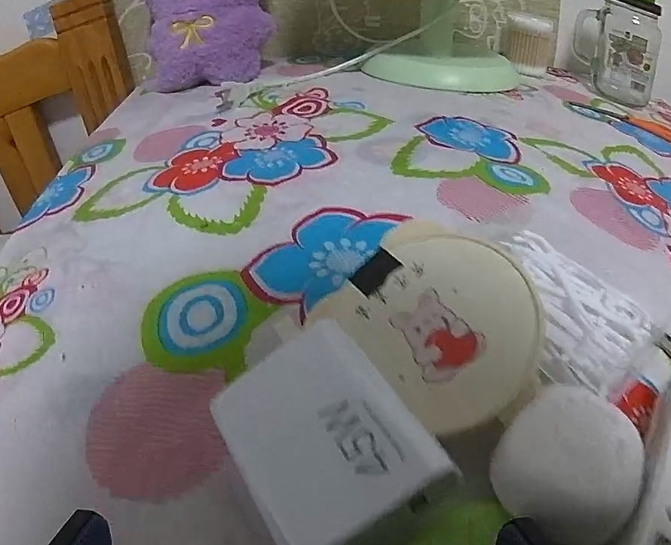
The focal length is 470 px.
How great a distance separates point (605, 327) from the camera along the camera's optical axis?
16.2 centimetres

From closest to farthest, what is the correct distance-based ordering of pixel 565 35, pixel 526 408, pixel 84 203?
pixel 526 408 → pixel 84 203 → pixel 565 35

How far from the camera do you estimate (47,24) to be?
0.457m

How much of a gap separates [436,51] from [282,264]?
0.364m

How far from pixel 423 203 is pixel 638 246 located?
127 millimetres

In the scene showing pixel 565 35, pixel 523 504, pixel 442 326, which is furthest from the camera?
pixel 565 35

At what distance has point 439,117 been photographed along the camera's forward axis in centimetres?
35.6

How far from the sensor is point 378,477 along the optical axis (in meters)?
0.097

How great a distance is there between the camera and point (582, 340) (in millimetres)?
160

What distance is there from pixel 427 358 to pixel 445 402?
0.016 meters

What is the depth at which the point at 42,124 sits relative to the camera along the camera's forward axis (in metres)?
0.538

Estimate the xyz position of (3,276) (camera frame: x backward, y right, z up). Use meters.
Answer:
(-0.225, -0.194, 0.009)

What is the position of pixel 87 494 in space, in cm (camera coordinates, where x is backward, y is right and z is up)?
(-12.4, -8.2, -6.9)

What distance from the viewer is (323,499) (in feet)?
0.320

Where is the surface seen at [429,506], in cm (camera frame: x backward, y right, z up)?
(-10.0, 2.4, -5.5)

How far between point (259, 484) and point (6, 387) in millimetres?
136

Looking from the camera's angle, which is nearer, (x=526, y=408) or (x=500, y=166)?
(x=526, y=408)

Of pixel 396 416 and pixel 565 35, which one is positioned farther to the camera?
pixel 565 35

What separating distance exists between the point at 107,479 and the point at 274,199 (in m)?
0.172

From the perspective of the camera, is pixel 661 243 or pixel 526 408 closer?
pixel 526 408

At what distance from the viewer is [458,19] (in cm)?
53.5

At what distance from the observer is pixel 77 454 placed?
0.135 m

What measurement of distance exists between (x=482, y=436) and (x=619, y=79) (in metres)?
0.511
